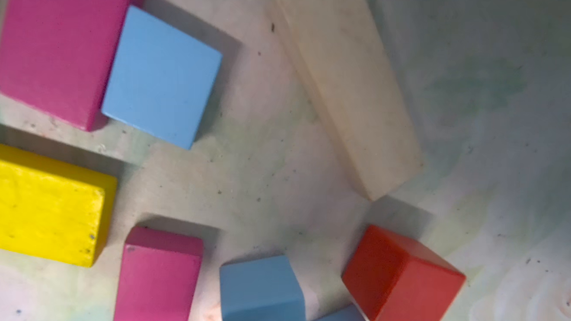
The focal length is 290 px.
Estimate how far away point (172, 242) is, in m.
0.11
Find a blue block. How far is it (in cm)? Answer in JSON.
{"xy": [164, 69], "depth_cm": 8.7}
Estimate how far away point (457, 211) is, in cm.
13.5
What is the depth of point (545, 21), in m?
0.11
